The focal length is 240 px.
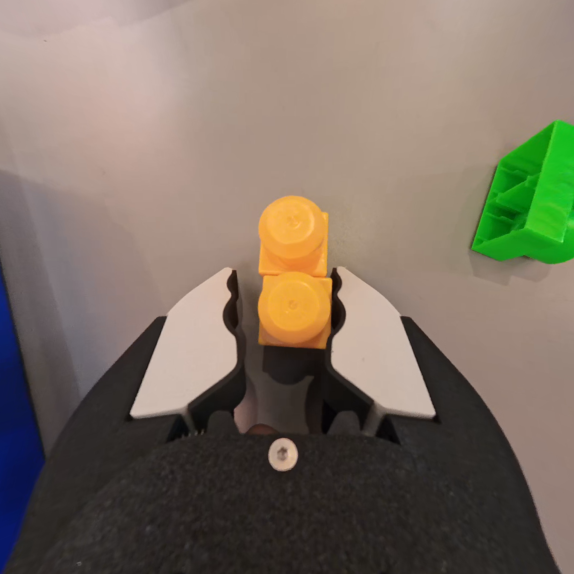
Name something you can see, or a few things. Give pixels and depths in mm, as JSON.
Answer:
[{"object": "orange block", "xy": [294, 276], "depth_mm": 92}, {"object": "grey tabletop", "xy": [279, 108], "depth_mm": 172}]

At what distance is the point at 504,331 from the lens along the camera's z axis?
133mm

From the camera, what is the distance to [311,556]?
0.122 feet

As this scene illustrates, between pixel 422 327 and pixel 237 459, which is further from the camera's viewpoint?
pixel 422 327

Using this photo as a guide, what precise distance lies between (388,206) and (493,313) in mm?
86

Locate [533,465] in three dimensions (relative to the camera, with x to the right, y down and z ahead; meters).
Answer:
(0.123, 0.089, 0.120)

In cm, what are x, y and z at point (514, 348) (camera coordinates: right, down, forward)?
(12.4, 3.3, 13.1)

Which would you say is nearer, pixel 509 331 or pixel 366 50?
pixel 509 331

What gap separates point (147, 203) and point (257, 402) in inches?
5.85

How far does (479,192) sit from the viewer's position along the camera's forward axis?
0.491 feet

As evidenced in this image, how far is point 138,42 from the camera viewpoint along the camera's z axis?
19.4cm

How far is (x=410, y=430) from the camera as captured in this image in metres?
0.057

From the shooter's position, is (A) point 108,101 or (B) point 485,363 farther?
(A) point 108,101

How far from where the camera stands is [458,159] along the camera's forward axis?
155 mm

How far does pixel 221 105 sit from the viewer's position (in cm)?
17.6

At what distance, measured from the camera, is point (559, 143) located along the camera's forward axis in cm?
11.7

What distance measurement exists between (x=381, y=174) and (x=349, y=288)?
0.315ft

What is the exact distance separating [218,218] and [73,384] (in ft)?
0.437
